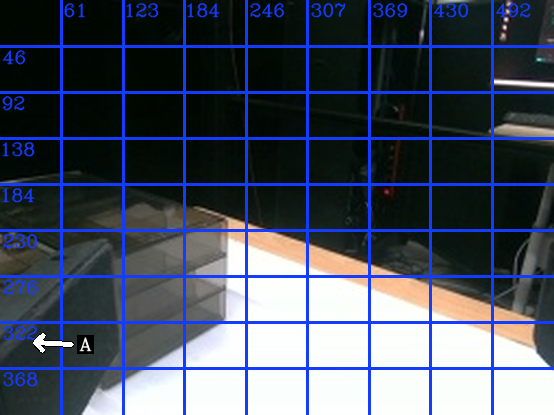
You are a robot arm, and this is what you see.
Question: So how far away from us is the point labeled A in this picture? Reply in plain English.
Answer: 6.0 centimeters, roughly.

